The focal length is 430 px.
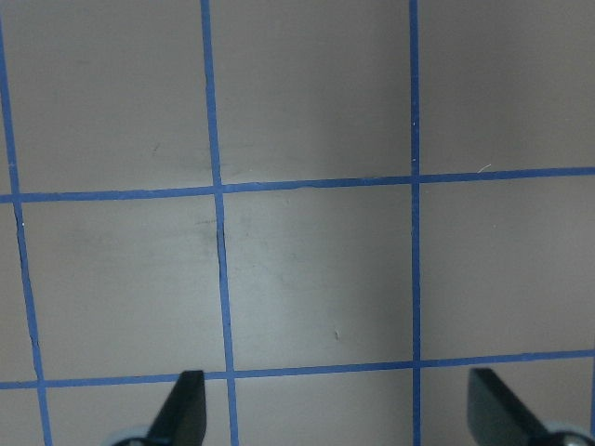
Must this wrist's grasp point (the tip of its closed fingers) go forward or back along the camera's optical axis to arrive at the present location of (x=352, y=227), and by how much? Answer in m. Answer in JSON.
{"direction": "forward", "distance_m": 0.373}

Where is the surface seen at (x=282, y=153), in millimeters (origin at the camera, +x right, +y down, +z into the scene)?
(-24, -83, 520)

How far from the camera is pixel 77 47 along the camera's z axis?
1.633ft

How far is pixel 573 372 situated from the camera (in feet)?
1.86

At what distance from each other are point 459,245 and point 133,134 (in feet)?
1.38

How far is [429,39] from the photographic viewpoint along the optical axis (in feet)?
1.67

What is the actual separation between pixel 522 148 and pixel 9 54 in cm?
62.1

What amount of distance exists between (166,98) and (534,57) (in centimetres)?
44.1

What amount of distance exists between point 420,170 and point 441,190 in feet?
0.12

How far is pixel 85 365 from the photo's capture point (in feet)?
1.80

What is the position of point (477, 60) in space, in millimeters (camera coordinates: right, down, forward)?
(210, -193, 512)

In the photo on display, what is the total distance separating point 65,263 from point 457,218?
48.9cm

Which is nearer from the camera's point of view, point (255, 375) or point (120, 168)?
point (120, 168)

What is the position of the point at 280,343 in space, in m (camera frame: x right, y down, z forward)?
(-0.027, 0.155, 0.551)

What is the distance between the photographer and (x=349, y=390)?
0.56m

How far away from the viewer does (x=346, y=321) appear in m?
0.55

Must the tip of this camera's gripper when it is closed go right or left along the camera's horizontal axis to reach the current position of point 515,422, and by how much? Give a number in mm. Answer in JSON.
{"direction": "right", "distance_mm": 44}

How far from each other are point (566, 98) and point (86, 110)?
576mm

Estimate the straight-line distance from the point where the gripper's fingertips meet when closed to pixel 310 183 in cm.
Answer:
38.0

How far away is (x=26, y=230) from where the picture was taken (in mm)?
524

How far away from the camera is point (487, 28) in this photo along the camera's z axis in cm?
50.8

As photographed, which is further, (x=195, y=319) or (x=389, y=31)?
(x=195, y=319)

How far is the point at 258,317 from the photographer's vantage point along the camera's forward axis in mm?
545

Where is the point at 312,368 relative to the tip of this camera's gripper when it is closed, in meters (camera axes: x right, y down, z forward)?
(0.003, 0.131, 0.396)
